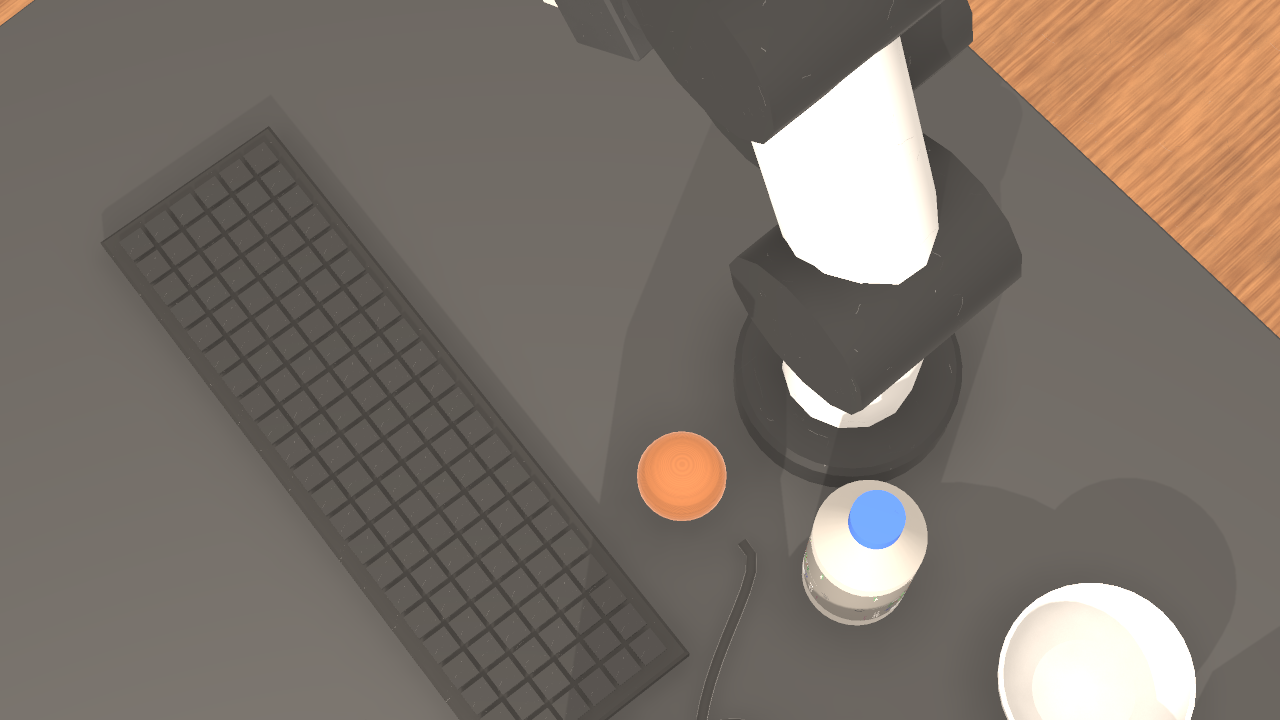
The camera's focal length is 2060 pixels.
> From this vantage point, how far off is the keyboard (feet)?
4.1 ft
> I'm wondering whether the ball is less wide than 0.09 ft.
no
> Between the keyboard at (391, 447) and the ball at (681, 476), how far is it (feet)?
0.6 ft
